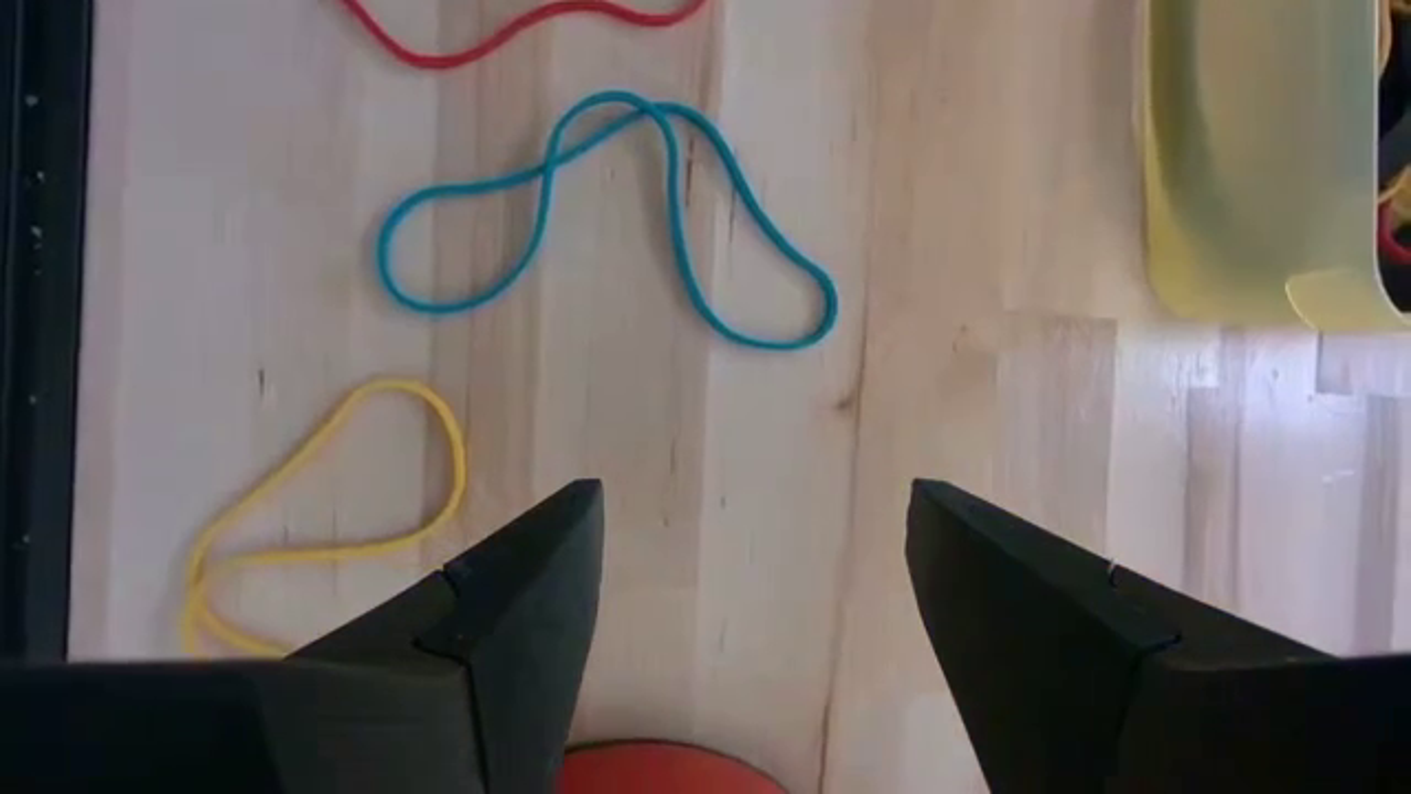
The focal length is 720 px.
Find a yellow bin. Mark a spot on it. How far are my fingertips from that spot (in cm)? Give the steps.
Where the fingertips would meet: pixel (771, 518), depth ≈ 10.9 cm
Yellow bin: pixel (1262, 65), depth ≈ 19.1 cm
Forward = object depth - fingertip depth = 19.1 - 10.9 = 8.2 cm
Right of the fingertips ≈ 14.0 cm
Down from the fingertips ≈ -10.8 cm
Straight-line distance = √(forward² + right² + down²) = √(8.2² + 14.0² + (-10.8)²) = 19.5 cm
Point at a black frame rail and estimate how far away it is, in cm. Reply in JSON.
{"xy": [47, 373], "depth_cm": 14.8}
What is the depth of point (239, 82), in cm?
15.8
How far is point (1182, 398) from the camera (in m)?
0.23
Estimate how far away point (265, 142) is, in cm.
15.9
